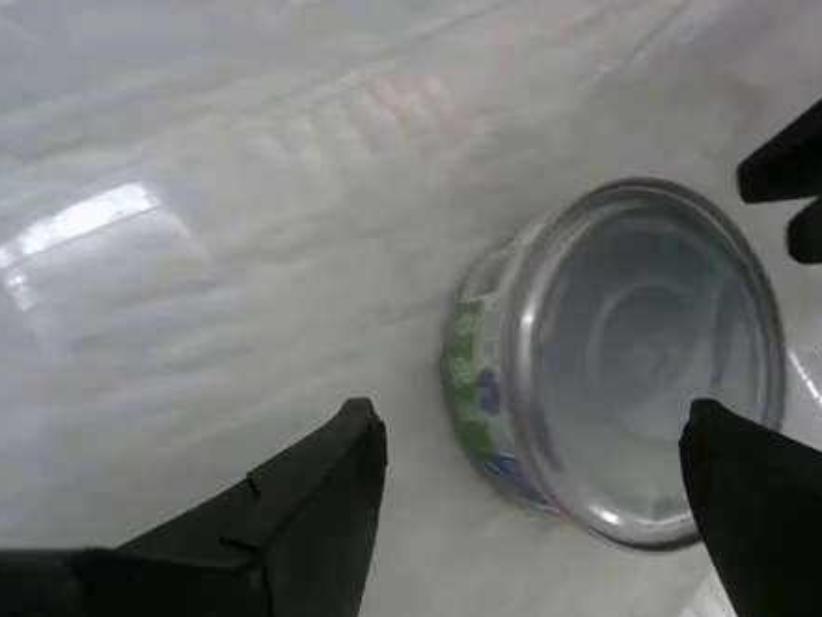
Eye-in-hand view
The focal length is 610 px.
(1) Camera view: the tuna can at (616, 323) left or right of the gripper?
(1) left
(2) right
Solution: 2
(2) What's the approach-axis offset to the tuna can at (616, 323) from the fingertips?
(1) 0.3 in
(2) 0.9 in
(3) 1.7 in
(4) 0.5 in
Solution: 2
